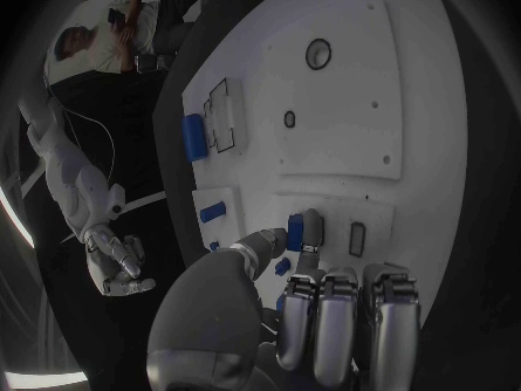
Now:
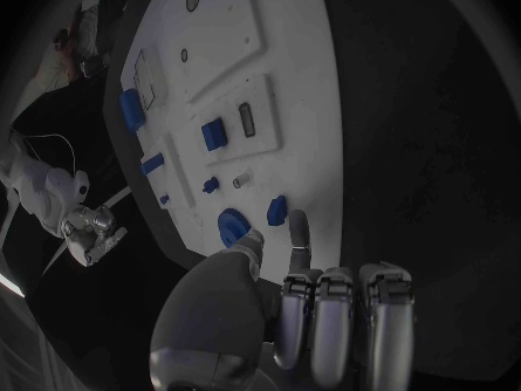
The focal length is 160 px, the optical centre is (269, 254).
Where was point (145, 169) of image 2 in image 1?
[201, 215]
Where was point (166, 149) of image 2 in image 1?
[232, 203]
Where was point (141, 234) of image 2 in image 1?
[165, 242]
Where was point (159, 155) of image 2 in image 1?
[221, 204]
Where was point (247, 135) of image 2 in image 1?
[351, 253]
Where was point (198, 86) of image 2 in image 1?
[302, 166]
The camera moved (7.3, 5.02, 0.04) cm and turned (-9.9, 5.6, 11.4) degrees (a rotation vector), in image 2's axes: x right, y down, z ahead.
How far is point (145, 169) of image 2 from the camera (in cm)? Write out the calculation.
In image 1: (201, 215)
Lens distortion: too large to triangulate
Depth by eye ≈ 19.0 cm
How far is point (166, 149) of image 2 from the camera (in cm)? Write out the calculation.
In image 1: (232, 203)
Lens distortion: too large to triangulate
Depth by eye ≈ 19.4 cm
